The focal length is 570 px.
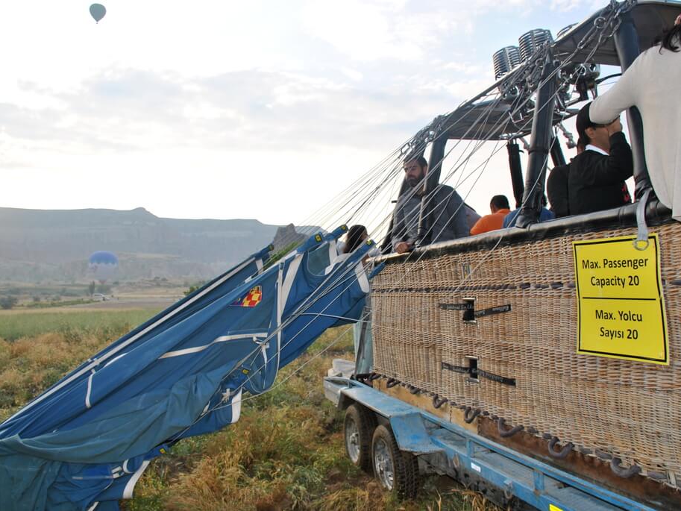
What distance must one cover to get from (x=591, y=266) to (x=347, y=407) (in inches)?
144

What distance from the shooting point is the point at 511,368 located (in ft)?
10.7

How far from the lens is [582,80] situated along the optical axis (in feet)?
13.7

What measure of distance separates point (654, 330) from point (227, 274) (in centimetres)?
363

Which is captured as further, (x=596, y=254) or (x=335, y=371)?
(x=335, y=371)

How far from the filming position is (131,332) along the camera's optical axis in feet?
14.9

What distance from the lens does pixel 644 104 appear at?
2.61 metres

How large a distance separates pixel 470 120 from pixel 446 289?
2291mm

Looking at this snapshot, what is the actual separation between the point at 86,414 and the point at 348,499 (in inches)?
91.1

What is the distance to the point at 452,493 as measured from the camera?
4.80 meters

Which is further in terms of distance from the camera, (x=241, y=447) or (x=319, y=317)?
(x=241, y=447)

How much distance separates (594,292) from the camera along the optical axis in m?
2.65

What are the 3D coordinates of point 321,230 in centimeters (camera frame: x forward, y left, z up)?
(472, 16, 20)

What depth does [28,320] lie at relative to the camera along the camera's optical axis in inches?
1249

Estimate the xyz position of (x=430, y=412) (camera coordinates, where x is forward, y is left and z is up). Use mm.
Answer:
(4345, -685, -1201)

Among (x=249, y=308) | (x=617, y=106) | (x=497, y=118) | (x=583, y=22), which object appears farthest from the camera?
(x=497, y=118)

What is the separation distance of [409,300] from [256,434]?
3.05m

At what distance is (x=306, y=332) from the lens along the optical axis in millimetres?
4512

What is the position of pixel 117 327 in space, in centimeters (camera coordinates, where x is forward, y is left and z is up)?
(2278, 903, -293)

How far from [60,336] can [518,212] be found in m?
19.9

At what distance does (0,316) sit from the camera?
37899mm

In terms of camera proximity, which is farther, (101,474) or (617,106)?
(101,474)

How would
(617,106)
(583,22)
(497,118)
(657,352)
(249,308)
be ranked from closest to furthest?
(657,352) < (617,106) < (583,22) < (249,308) < (497,118)
